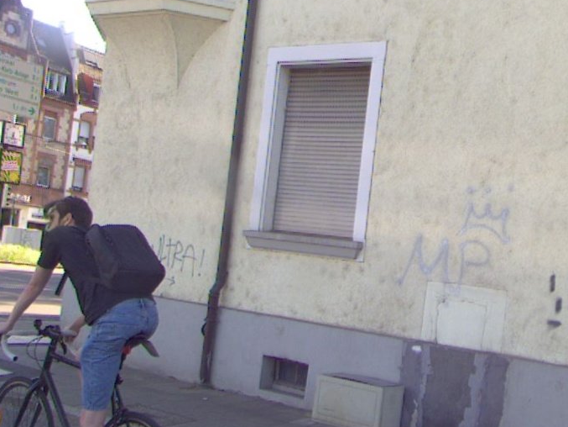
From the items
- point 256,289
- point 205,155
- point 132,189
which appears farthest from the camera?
point 132,189

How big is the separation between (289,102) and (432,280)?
268 cm

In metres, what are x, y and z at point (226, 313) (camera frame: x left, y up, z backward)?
(0.59, -1.04, -9.09)

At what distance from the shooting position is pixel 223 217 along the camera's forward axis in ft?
30.9

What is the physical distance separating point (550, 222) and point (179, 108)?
189 inches

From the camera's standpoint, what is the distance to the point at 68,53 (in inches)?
2884

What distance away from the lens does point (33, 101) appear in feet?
38.9

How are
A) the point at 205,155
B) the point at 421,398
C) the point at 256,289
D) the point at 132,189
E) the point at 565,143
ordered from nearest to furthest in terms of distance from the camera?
1. the point at 565,143
2. the point at 421,398
3. the point at 256,289
4. the point at 205,155
5. the point at 132,189

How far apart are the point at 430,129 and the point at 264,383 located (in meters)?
3.08

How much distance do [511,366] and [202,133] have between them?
4548 mm

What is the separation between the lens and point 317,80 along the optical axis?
29.4 ft

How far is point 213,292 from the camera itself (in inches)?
359

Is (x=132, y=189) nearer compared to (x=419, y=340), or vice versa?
(x=419, y=340)

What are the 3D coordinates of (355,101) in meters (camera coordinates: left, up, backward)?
(-0.76, 1.10, -8.60)

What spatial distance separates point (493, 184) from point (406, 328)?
5.05 ft

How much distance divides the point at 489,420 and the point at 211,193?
416 cm

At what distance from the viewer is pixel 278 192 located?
9119 mm

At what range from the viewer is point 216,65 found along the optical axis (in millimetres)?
9739

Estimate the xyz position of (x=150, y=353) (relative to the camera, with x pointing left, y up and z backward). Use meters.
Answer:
(0.69, -0.72, -4.51)

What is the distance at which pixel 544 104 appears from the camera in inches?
278

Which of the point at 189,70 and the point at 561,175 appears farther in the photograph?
the point at 189,70

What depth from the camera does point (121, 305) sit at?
14.4ft

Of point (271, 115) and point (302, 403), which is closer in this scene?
point (302, 403)
